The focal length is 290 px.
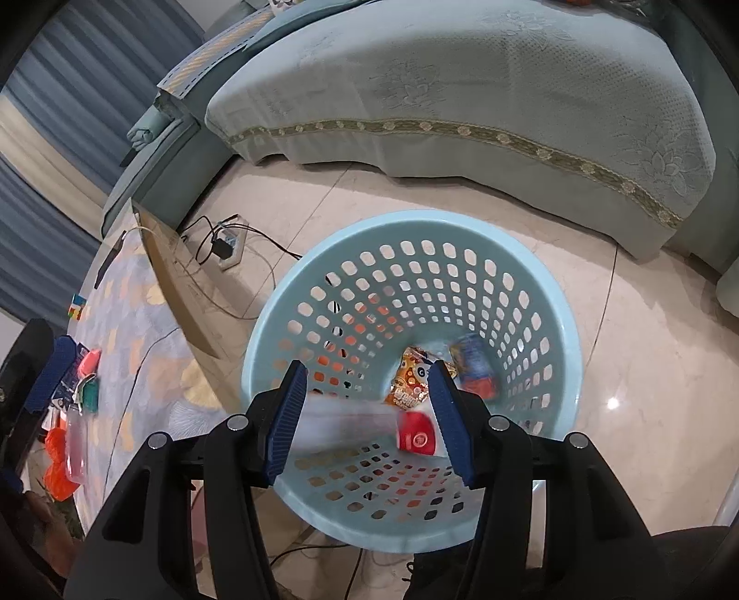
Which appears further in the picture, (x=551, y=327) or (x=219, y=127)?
(x=219, y=127)

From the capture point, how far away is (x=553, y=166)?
380 millimetres

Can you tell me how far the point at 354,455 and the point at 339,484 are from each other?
68mm

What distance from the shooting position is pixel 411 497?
20.5 cm

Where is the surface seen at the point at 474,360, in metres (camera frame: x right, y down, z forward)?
(0.135, 0.079, 0.345)

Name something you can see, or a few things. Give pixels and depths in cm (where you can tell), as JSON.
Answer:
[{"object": "light blue basket", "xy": [550, 296], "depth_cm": 16.2}, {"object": "bottle", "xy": [370, 427]}, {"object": "orange wrapper", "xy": [409, 383], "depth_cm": 38.8}, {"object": "box", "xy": [476, 369], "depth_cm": 34.1}]

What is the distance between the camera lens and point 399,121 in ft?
1.652

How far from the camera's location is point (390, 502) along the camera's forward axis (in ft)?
0.645

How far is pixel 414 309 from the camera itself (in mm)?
363

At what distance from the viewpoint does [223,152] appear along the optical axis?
118.0 cm

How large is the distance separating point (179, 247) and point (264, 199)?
37.9cm

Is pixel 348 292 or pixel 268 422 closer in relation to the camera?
pixel 268 422

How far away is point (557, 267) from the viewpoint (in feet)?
1.541

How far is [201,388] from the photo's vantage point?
0.185 m

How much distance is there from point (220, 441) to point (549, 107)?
19.47 inches

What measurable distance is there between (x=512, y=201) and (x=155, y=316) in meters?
0.679

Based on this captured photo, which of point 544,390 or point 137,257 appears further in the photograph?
point 137,257

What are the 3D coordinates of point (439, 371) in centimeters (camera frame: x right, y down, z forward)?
(2.8, 2.9, 10.9)
